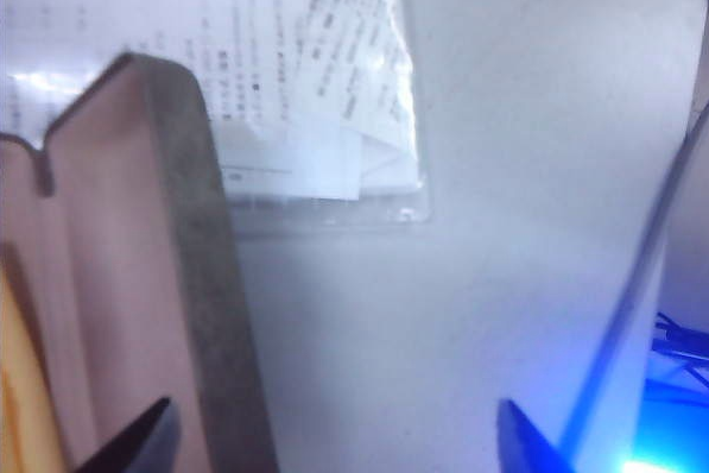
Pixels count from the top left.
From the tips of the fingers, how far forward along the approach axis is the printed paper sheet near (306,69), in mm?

113 millimetres.

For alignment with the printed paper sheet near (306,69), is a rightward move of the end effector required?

no

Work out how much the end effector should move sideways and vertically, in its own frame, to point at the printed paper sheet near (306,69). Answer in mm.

Left 19 millimetres; up 27 millimetres.

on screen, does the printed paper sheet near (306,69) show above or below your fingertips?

Above.

